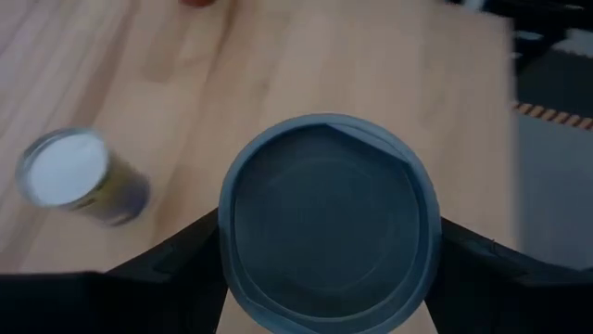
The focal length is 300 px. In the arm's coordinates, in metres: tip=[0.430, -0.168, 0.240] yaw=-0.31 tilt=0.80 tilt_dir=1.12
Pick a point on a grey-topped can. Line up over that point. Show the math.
Grey-topped can: at (326, 218)
Where the gripper would land: (326, 222)
Error right in the picture ≈ -0.003 m
Error up in the picture ≈ -0.002 m
Picture right, in the arm's axes = (cos(yaw), sin(yaw)) = (cos(-0.31), sin(-0.31)) = (0.952, -0.305)
Picture up, in the arm's axes = (-sin(yaw), cos(yaw)) = (0.305, 0.952)
Move = error right × picture right + error up × picture up = -0.003 × (0.952, -0.305) + (-0.002) × (0.305, 0.952) = (-0.003, -0.001) m
Goal = tip + move = (0.430, -0.168) + (-0.003, -0.001) = (0.427, -0.169) m
Length of the move = √((-0.003)² + (-0.001)²) = 0.003 m
Lined up before moving (within 0.02 m)? 0.003 < 0.02, so yes
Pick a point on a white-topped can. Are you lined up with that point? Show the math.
White-topped can: at (69, 172)
Where the gripper would land: (326, 222)
Error right in the picture ≈ -0.183 m
Error up in the picture ≈ 0.074 m
Picture right, in the arm's axes = (cos(yaw), sin(yaw)) = (cos(-0.31), sin(-0.31)) = (0.952, -0.305)
Picture up, in the arm's axes = (-sin(yaw), cos(yaw)) = (0.305, 0.952)
Move = error right × picture right + error up × picture up = -0.183 × (0.952, -0.305) + 0.074 × (0.305, 0.952) = (-0.152, 0.126) m
Goal = tip + move = (0.430, -0.168) + (-0.152, 0.126) = (0.278, -0.042) m
Length of the move = √((-0.152)² + 0.126²) = 0.197 m
Lined up (within 0.02 m)? 0.197 ≥ 0.02, so no
